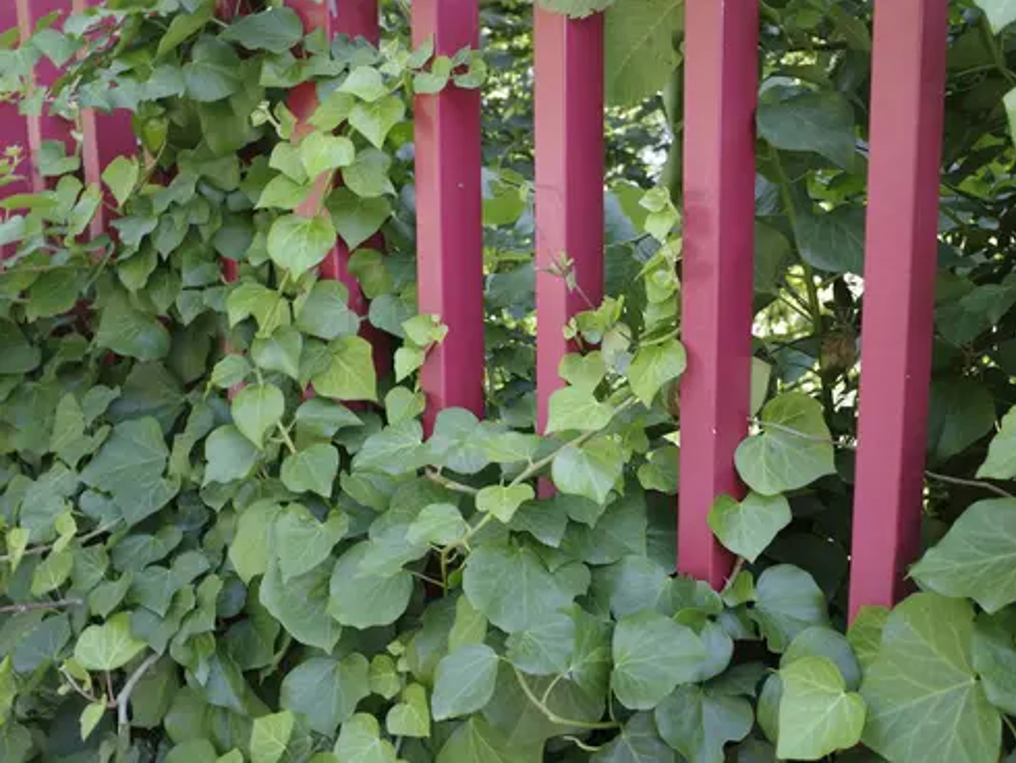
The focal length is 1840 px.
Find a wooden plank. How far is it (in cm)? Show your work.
Position in the image: (565, 187)
Opposite edges: (548, 490), (573, 21)
Apparent span = sqrt((573 - 548)^2 + (490 - 21)^2) = 470 px
True span ≈ 31.1 cm
Distance = focal length * true span / apparent span = 1840 * 31.1 / 470 = 121.8 cm
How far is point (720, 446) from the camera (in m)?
1.145
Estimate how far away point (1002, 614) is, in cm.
102.0
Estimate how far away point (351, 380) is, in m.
1.320
